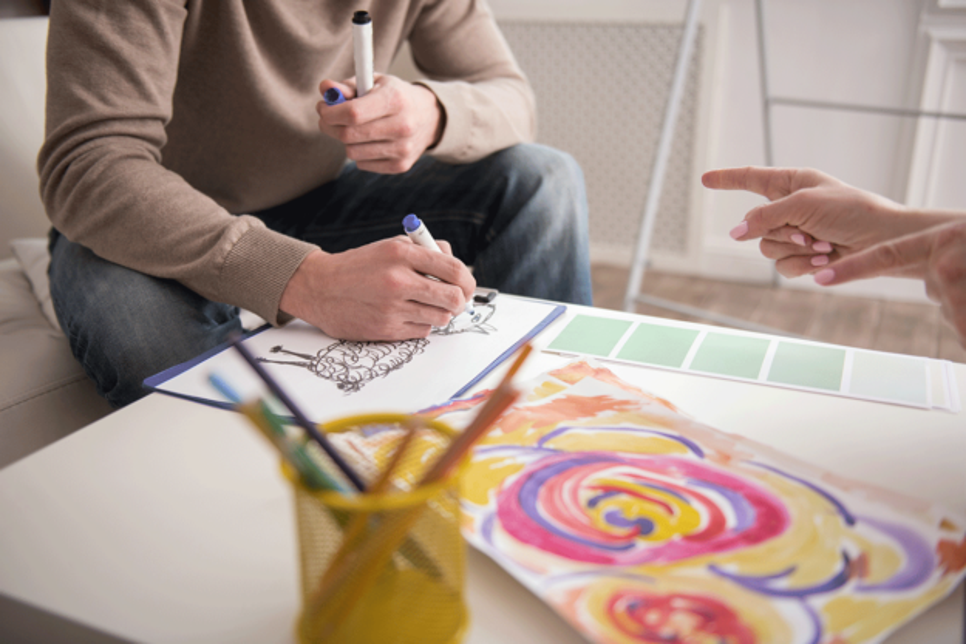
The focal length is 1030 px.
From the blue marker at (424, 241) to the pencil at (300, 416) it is 0.346 m.
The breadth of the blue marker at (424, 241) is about 0.015 m.
